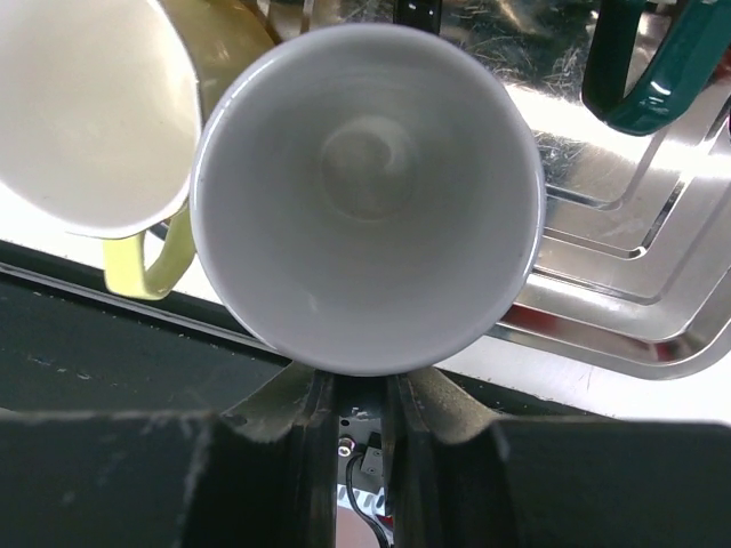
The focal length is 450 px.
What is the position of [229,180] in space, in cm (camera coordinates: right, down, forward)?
(-2.8, -2.0, 8.9)

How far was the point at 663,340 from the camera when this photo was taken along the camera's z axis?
25.2 centimetres

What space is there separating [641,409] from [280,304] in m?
0.275

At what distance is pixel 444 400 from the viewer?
3.23 inches

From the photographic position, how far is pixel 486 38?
19.7cm

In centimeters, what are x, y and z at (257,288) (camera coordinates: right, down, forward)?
(-2.3, 0.2, 9.4)

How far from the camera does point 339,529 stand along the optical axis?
383 mm

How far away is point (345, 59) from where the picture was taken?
8.3cm

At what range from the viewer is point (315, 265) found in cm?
11.4

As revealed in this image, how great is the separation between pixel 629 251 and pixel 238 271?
0.218 m

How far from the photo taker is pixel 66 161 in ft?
0.448

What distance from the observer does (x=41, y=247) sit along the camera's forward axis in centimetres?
28.5

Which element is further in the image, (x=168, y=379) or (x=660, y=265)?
(x=168, y=379)

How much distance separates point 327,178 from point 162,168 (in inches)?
1.94

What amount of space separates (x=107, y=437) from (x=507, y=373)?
0.896 feet

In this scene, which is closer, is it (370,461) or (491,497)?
(491,497)

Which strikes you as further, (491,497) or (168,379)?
(168,379)

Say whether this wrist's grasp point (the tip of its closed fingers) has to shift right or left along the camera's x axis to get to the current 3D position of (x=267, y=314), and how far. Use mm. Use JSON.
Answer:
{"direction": "left", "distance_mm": 19}

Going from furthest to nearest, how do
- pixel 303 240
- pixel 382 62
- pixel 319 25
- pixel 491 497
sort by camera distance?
pixel 319 25
pixel 303 240
pixel 382 62
pixel 491 497

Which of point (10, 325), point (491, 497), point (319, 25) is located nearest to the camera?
point (491, 497)

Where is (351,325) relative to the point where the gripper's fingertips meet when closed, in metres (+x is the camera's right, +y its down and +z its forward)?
(-0.002, -0.007, -0.050)

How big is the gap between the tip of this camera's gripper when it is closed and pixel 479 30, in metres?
0.146

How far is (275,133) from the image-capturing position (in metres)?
0.098

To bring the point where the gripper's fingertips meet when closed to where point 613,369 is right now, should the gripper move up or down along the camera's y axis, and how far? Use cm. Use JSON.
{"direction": "down", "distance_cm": 3.5}

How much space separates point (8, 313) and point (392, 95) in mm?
350

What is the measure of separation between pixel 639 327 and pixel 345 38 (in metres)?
0.247

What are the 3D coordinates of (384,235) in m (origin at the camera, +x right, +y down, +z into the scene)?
(0.005, -0.013, 0.128)
